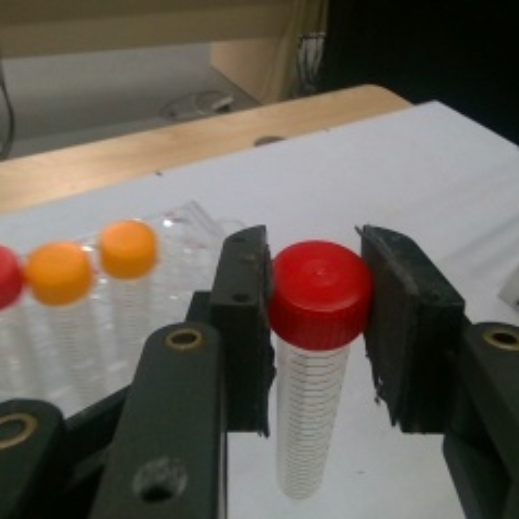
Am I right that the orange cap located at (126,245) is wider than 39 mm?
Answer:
Nope
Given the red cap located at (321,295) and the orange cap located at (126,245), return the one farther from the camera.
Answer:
orange cap
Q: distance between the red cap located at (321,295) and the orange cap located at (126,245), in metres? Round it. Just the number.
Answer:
0.09
